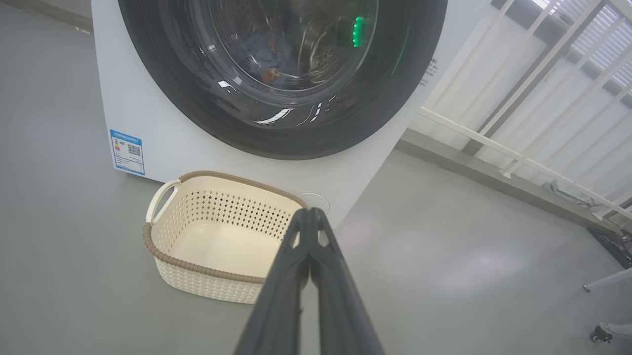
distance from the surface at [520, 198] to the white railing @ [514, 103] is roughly 0.577m
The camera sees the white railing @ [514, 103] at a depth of 1.305m.
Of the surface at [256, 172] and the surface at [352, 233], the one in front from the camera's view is the surface at [256, 172].
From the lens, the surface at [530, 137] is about 1.375m away.
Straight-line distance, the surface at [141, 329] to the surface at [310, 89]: 0.514m.
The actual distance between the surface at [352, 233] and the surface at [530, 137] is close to 1.376m.
